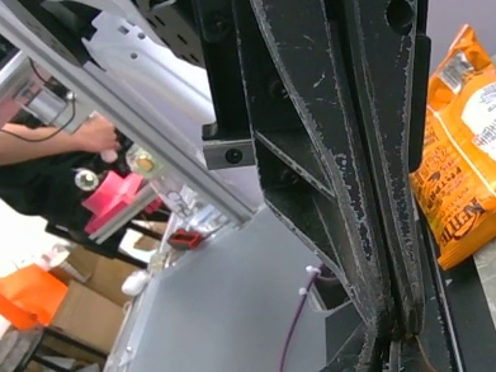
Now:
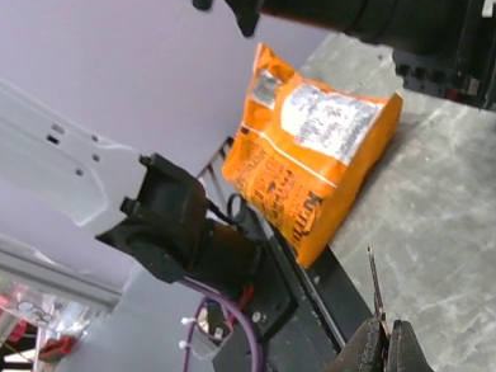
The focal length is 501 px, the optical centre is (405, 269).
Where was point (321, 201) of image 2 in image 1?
[483, 212]
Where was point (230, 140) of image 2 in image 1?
hidden
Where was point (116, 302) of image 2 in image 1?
[247, 219]
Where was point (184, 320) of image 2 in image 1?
[309, 268]
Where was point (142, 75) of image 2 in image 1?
hidden
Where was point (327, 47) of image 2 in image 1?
out of view
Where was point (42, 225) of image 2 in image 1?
hidden
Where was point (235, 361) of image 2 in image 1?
[348, 329]
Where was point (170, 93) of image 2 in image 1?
hidden
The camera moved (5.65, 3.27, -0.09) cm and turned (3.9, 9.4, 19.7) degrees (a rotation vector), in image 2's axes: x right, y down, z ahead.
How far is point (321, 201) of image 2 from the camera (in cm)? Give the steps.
Match in image 1: (483, 212)
Lens distortion: small
Without the rotation = (483, 212) rotated by (-3.9, -9.4, -19.7) degrees = (384, 237)
Shift in x = 384 − 321 = 63 px
Pixels from centre = 384 − 405 = -21 px
Depth = (focal length × move right − pixels from centre × move ahead) ÷ shift = (501 × 5.65 − (-21) × (-0.09)) ÷ 63 = (2830.65 − 1.89) ÷ 63 = 2828.76 ÷ 63 = 44.9 cm
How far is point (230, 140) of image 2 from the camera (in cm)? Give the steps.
Match in image 1: hidden, so can't triangulate
Depth by eye ≈ 72.4 cm
